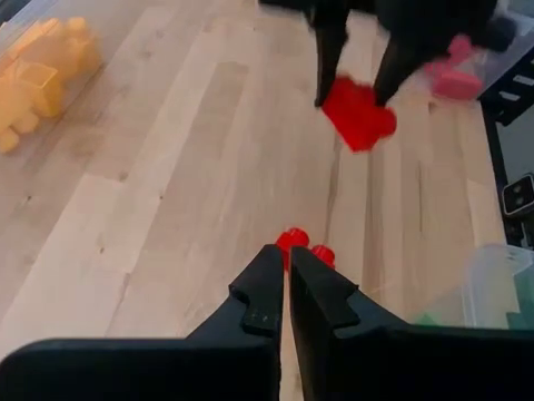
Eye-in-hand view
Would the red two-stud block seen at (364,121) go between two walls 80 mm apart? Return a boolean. True
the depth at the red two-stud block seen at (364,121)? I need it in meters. 0.283 m
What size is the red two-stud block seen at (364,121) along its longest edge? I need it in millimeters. 60 mm
